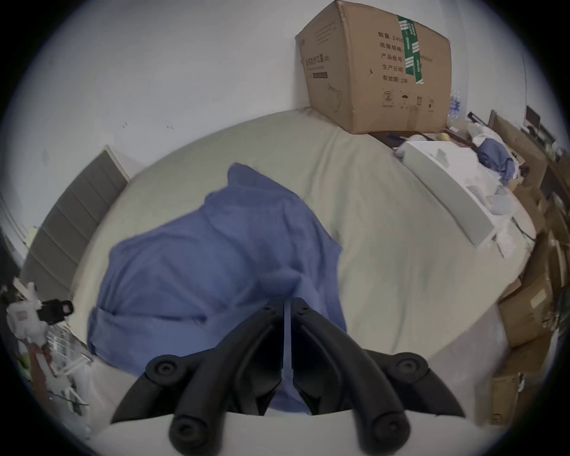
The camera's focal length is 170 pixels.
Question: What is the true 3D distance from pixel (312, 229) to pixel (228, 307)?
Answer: about 0.168 m

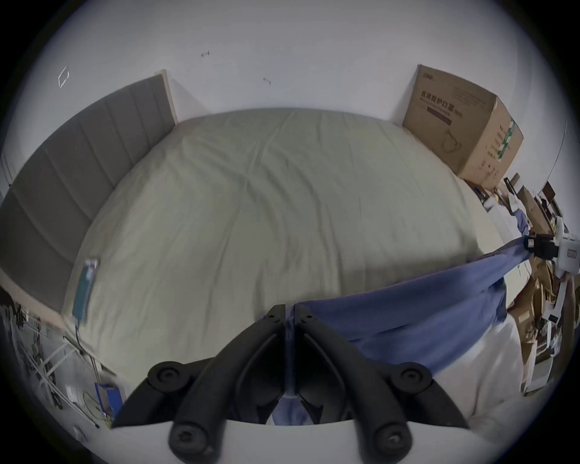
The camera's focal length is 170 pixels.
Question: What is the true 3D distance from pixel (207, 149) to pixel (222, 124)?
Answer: about 0.270 m

